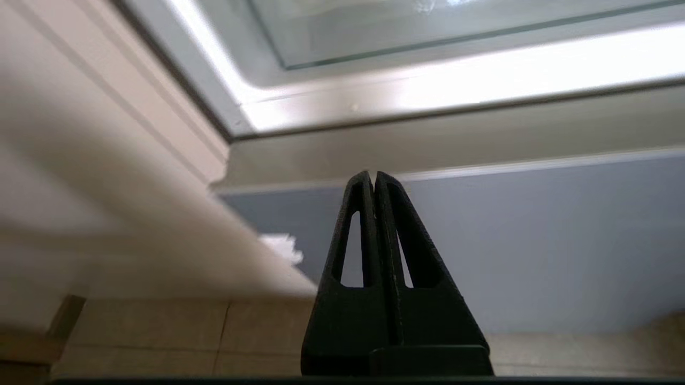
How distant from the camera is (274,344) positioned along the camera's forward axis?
102.5cm

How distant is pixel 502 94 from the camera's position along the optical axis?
28.8 cm

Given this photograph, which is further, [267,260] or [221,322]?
[221,322]

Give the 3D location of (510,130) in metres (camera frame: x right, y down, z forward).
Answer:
(0.140, -0.052, 0.290)

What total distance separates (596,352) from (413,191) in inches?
33.77

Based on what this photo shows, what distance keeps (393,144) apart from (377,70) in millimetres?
68

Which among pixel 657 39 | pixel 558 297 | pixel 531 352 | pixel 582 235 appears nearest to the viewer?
pixel 657 39

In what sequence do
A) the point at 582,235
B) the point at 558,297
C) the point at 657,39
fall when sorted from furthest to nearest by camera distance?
1. the point at 558,297
2. the point at 582,235
3. the point at 657,39

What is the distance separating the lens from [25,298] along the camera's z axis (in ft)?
3.449

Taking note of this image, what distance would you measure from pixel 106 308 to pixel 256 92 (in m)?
1.264

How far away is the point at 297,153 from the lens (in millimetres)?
332

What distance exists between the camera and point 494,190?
0.296 m

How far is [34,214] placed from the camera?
1.926ft

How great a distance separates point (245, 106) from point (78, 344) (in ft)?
4.252

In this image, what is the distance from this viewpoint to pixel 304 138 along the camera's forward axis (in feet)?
1.117

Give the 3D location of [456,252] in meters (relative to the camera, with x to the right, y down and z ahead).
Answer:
(0.134, 0.071, 0.411)

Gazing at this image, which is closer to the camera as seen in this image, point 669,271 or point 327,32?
point 327,32

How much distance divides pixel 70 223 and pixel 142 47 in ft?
1.614

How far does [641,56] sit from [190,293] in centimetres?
109.7

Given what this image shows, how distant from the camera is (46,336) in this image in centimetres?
109.7

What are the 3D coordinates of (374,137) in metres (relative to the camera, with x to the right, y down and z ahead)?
(0.029, -0.051, 0.321)

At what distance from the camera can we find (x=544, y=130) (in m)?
0.281

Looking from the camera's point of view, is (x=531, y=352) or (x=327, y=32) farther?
(x=531, y=352)
